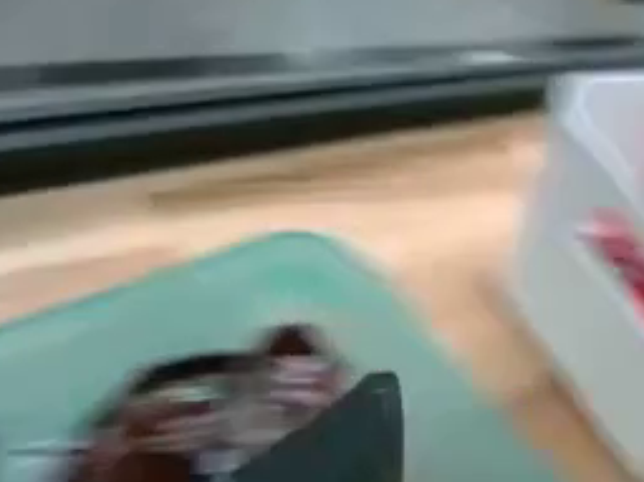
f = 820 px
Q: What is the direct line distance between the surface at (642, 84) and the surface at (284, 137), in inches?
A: 5.4
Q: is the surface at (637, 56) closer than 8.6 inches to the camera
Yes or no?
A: No.
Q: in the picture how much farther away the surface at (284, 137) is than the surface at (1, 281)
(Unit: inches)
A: 2.7
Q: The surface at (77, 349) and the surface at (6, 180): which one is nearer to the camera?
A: surface at (77, 349)
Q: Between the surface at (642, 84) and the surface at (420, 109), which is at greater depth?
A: surface at (420, 109)
